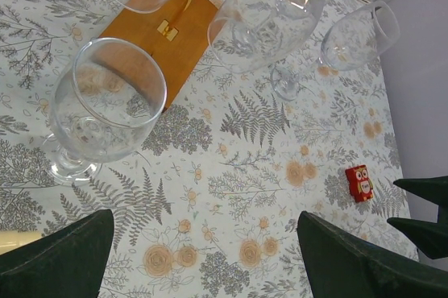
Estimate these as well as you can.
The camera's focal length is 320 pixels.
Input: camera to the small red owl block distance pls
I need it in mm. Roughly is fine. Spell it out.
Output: Six hundred twenty-three millimetres
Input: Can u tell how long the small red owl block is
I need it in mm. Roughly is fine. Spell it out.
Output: Seventy millimetres
